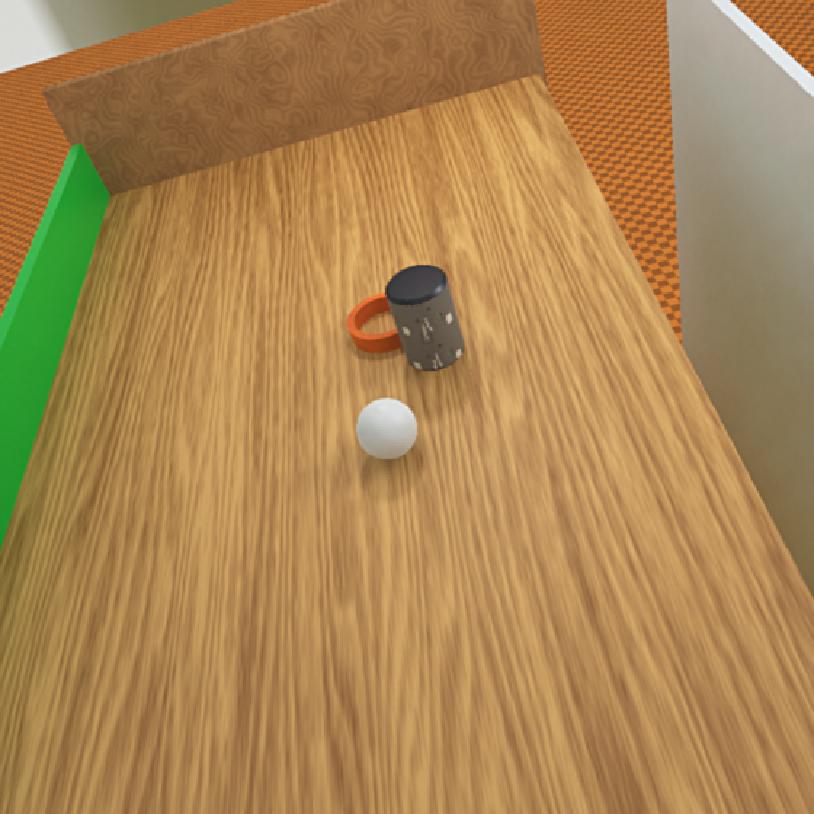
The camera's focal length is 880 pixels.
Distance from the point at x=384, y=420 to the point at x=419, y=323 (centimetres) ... 14.0
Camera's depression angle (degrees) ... 42
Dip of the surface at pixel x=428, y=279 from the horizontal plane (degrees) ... 0
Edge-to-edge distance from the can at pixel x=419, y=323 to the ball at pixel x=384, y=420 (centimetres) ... 9.1
